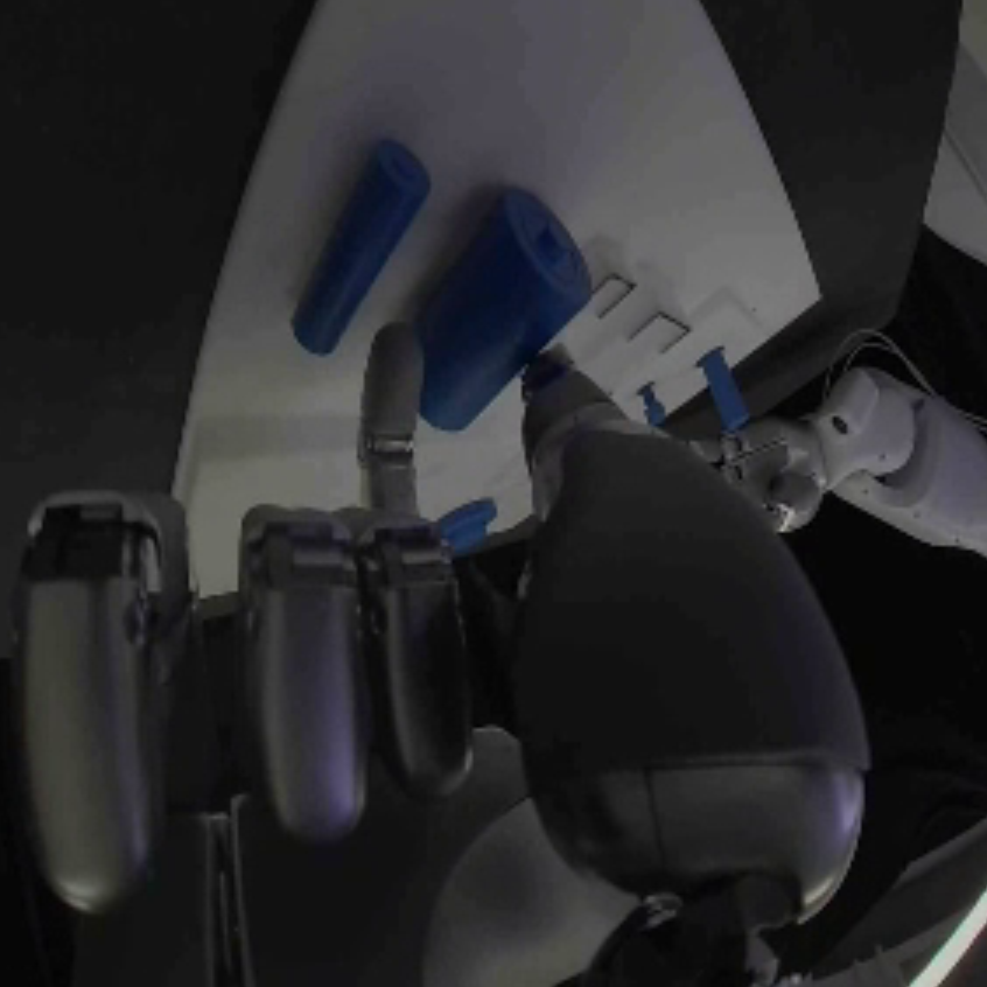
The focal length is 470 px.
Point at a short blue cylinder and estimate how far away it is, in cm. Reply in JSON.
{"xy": [495, 309], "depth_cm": 11.5}
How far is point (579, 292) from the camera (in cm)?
11.3
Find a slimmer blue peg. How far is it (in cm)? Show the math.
Location: (358, 243)
Edge pixels: (302, 344), (412, 152)
Size in the image = √((412 - 302)² + (344 - 152)²) = 221 px
Physical size ≈ 4.7 cm
Distance = focal length · physical size / size in the image = 470 · 4.7 / 221 = 10.0 cm
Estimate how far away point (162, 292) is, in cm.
9.8
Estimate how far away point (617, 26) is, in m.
0.08
